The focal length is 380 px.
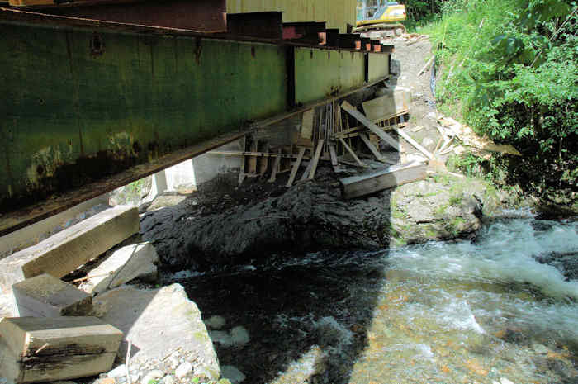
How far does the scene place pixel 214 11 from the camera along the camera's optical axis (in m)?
3.18

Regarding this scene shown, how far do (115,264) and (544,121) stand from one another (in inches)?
421

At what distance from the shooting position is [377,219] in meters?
8.88

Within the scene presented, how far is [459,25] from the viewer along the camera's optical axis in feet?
51.6

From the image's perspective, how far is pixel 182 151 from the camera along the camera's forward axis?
355 centimetres

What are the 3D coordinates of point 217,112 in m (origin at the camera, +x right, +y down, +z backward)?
(-0.75, -0.84, -4.06)

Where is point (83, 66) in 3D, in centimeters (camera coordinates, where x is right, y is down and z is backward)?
(-140, -86, -263)

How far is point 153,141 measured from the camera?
3281mm

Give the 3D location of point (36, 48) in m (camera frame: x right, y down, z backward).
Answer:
(-1.53, -0.87, -2.33)

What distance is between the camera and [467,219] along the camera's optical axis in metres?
8.94

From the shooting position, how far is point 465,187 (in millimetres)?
9664

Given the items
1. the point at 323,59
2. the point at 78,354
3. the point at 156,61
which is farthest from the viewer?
the point at 323,59

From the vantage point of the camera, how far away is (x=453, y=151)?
452 inches

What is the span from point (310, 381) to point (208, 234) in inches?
181

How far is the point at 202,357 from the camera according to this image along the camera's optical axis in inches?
125

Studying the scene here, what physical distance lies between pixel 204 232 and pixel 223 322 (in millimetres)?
2899

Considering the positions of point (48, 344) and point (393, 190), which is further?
point (393, 190)

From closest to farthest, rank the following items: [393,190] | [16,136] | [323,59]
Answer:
1. [16,136]
2. [323,59]
3. [393,190]

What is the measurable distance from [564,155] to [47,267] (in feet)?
39.5

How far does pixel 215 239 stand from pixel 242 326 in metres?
2.76

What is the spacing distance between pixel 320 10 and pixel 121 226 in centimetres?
482

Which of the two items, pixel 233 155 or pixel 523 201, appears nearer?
pixel 523 201

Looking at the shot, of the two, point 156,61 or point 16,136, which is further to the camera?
point 156,61
